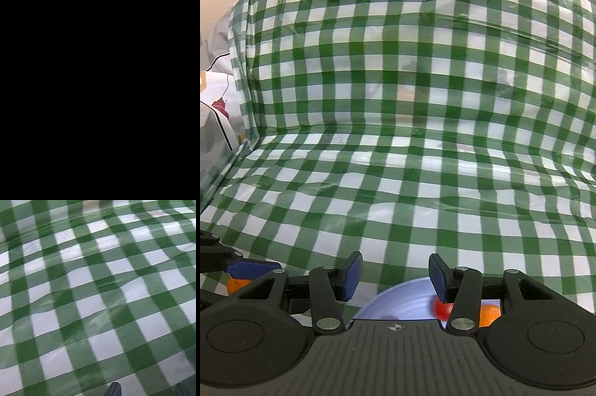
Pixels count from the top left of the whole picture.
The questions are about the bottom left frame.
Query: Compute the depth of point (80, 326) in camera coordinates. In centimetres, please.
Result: It's about 27.6 cm away.
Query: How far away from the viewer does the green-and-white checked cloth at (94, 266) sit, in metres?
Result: I'd say 0.343 m.
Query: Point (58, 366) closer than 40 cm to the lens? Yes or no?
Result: Yes.
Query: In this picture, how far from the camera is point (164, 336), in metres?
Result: Approximately 0.258 m.
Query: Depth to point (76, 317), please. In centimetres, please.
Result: 28.4 cm from the camera.
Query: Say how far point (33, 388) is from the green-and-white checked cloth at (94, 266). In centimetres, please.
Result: That's roughly 19.4 cm.
